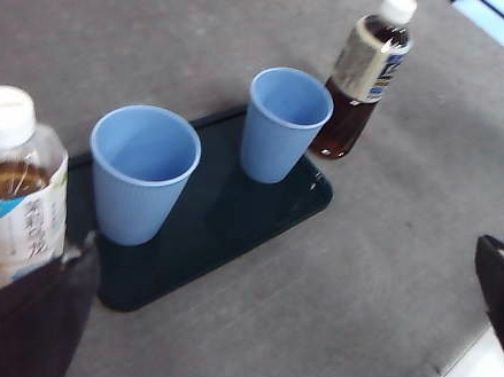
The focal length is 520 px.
Check whether the end effector's approach axis comes within 4.6 centimetres of the bottle seen at [378, 42]. No.
What direction, left or right, puts the gripper in line with the white cap seen at [0, 111]? Reply in plain English. Left for the white cap seen at [0, 111].
Give me the fingertip distance to the tray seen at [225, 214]. Reply in plain English. roughly 42.3 centimetres
Along the tool's pointing axis, how far past the tip is the white cap seen at [0, 111]? Reply in plain English. Roughly 15.5 centimetres.
